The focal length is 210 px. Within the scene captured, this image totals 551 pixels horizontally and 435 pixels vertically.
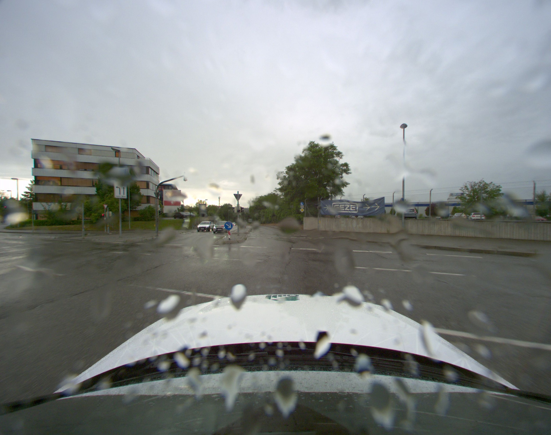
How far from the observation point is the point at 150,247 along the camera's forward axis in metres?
12.4

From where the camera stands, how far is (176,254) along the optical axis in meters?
9.57

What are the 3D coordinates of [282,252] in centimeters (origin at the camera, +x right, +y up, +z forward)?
(15, -160, 910)

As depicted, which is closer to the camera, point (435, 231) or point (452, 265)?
point (452, 265)

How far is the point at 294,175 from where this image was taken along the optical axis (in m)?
28.2

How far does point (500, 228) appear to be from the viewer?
451 inches

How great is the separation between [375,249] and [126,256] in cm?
1140

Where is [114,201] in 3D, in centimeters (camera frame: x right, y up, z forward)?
(-2710, 238, 3381)

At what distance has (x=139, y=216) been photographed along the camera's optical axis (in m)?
44.7

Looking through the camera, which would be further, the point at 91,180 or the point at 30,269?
the point at 91,180

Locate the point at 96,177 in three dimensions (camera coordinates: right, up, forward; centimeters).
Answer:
(-3709, 783, 4184)

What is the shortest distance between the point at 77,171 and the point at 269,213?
44936 millimetres

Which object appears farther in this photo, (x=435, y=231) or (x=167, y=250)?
(x=435, y=231)

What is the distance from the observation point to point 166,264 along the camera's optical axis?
7.39 metres

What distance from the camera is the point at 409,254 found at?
27.2ft

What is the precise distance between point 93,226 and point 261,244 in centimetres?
3500

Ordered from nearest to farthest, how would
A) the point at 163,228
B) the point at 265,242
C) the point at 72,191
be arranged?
the point at 265,242, the point at 163,228, the point at 72,191

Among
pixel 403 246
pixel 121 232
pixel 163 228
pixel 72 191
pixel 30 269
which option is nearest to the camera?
pixel 30 269

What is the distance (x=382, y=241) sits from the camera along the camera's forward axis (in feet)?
38.6

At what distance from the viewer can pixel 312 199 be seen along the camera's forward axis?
29.6m

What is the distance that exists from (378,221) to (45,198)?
5769 cm

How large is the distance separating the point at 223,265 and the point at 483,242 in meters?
12.7

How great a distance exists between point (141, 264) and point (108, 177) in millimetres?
41465
